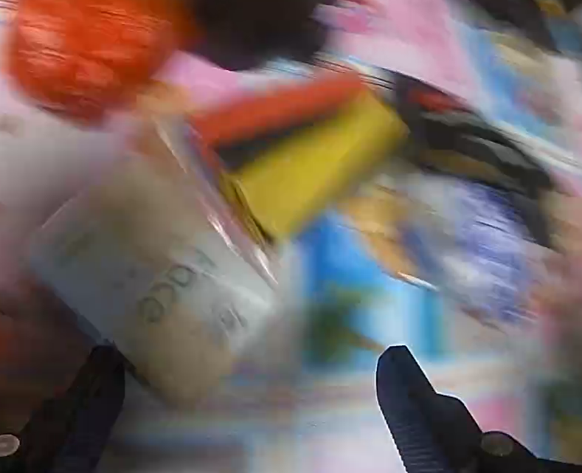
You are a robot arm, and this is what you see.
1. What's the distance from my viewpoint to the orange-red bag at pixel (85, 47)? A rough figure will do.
Roughly 122 mm.
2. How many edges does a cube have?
Twelve edges
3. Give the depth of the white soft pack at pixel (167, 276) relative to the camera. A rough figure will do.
Roughly 115 mm.
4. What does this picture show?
It shows a motion-blurred view past two black gripper fingers of assorted colorful packages lying on a brightly patterned surface.
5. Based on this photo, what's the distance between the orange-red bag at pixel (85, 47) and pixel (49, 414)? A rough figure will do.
Roughly 107 mm.
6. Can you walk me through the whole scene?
A blurry close-up shows several colorful items scattered over a surface with a bright printed pattern in pink, blue and white. There is a pale pack with lettering, a red, black and yellow item, a shiny orange-red object, and some dark and blue-and-white packaging. Two dark gripper fingers reach in from the bottom edge.
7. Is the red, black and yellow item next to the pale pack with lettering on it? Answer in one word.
Yes
